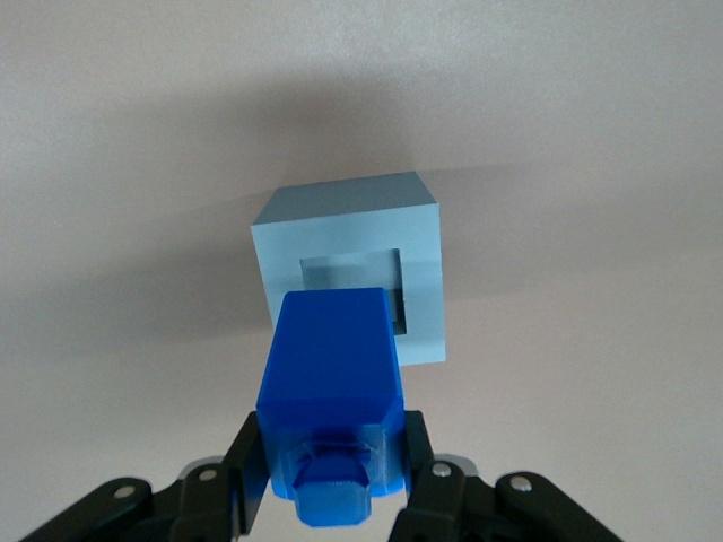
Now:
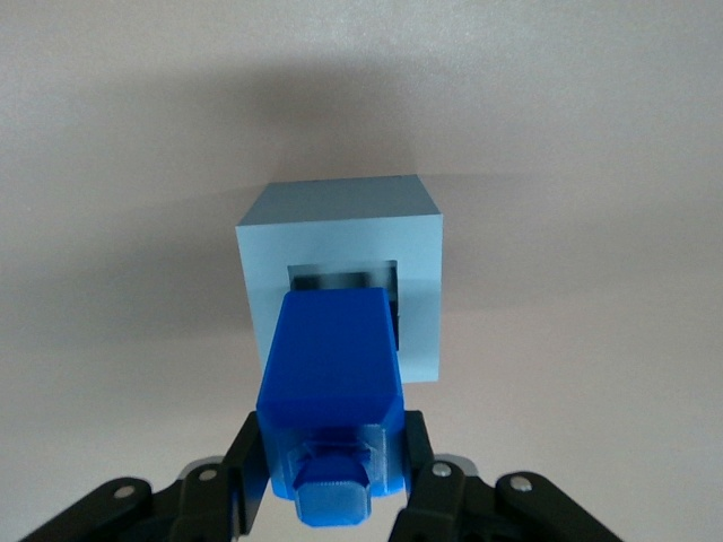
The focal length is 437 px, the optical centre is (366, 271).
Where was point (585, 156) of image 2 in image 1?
[573, 143]
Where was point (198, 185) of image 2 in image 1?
[213, 194]
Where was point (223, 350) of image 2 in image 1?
[243, 347]
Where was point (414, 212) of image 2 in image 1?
[412, 204]
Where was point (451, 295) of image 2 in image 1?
[455, 283]
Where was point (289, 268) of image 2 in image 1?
[301, 261]
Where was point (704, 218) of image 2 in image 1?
[692, 195]
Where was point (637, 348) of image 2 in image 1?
[638, 324]
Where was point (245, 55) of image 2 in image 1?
[250, 71]
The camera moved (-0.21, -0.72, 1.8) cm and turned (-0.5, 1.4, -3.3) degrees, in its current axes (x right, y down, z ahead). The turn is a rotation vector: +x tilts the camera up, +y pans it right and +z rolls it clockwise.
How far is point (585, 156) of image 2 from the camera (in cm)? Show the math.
Match in image 1: (573, 143)
Lens distortion: small
Corrected for the turn = (573, 143) rotated by (0.5, -1.4, 3.3) degrees = (568, 152)
Parallax in x = 568 - 585 = -17 px
Pixels from centre = 568 - 366 = 202 px
Depth = (focal length · move right - pixels from centre · move ahead) / parallax = (437 · (-0.21) - 202 · 1.8) / (-17) = (-91.77 - 363.6) / (-17) = -455.37 / (-17) = 26.8 cm
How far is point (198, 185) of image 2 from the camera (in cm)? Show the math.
Match in image 1: (213, 194)
Lens distortion: small
Corrected for the turn = (213, 194) rotated by (0.5, -1.4, 3.3) degrees = (206, 180)
Parallax in x = 206 - 198 = 8 px, too small to triangulate
Depth by eye ≈ 25.9 cm
